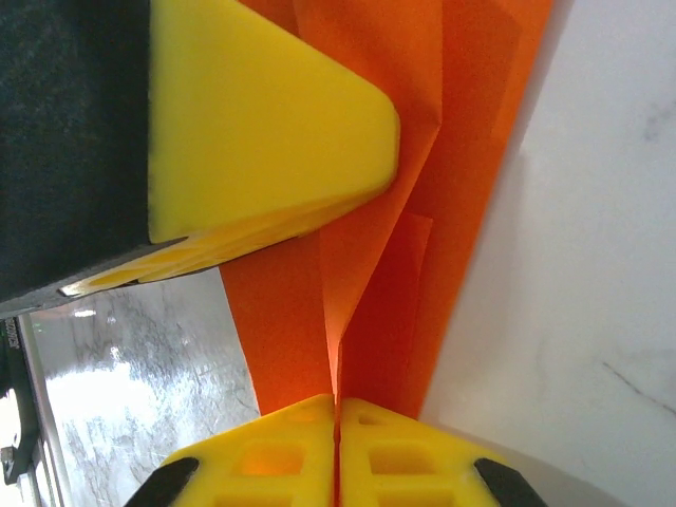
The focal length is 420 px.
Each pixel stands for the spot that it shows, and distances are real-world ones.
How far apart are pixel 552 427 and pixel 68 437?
0.893 ft

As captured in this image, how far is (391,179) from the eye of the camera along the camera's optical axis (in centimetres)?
7.3

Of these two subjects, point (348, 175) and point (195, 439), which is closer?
point (348, 175)

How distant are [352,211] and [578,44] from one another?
0.048m

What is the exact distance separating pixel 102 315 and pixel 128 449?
2.62 inches

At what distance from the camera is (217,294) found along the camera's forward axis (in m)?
0.139

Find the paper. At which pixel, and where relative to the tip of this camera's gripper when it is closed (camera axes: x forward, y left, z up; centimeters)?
[370, 211], offset (-0.9, -0.6, 4.5)

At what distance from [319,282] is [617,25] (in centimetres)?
7.5

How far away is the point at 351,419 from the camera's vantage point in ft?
0.254

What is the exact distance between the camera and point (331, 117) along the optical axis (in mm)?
63

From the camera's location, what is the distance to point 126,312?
188 mm

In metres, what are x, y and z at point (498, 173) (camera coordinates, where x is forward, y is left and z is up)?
(0.076, -0.029, 0.015)

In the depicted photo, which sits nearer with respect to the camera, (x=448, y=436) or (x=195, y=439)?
(x=448, y=436)

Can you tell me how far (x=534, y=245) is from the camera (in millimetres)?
71

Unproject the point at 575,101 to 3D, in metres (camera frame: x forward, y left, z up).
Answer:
(0.068, -0.039, 0.026)

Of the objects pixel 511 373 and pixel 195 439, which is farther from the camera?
pixel 195 439

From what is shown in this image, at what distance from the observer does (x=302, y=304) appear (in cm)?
10.7

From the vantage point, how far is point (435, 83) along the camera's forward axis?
0.078 m
